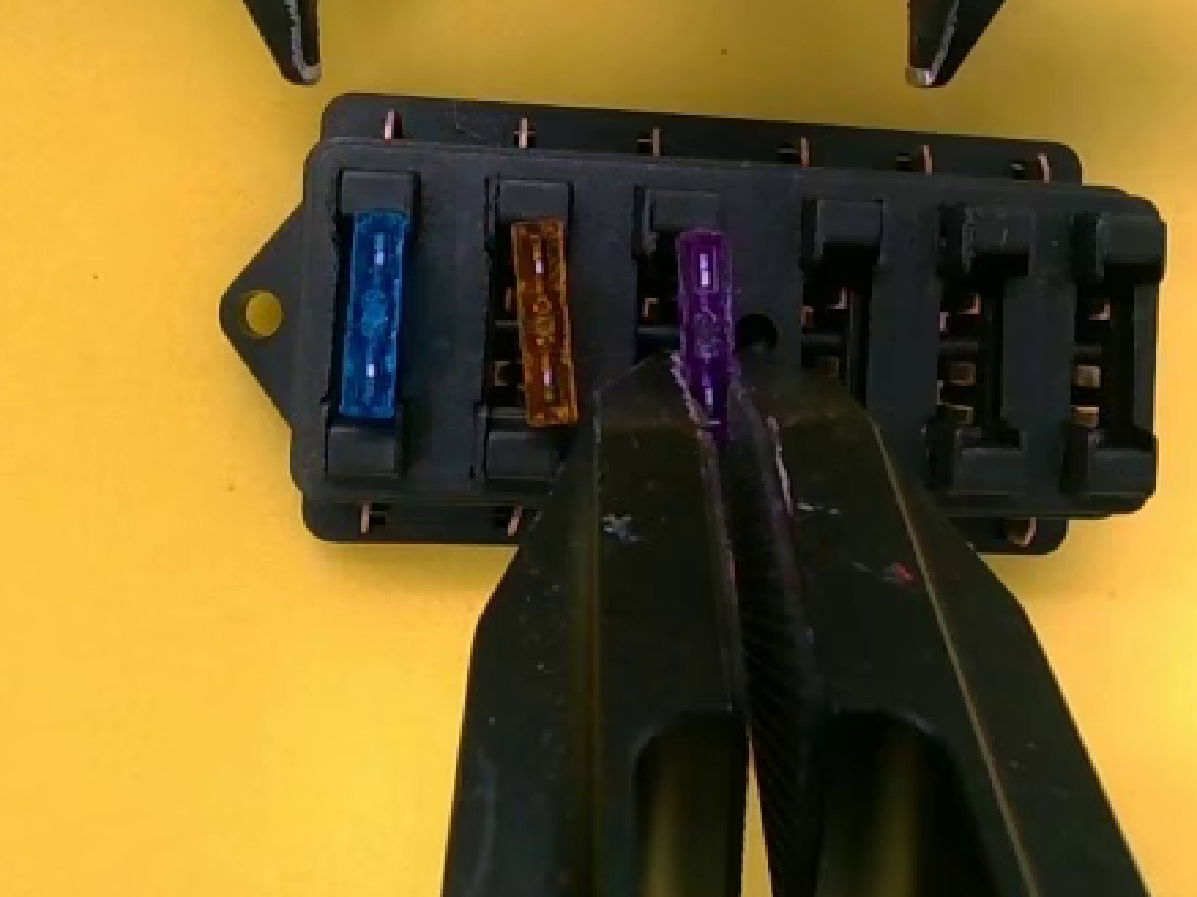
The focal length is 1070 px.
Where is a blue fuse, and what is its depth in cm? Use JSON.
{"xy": [375, 315], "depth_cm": 10.2}
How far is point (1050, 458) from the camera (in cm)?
11.3
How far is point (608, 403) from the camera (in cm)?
9.0
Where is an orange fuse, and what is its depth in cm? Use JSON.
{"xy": [537, 321], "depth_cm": 10.2}
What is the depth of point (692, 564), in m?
0.06
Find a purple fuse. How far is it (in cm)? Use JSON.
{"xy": [703, 280], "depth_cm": 10.8}
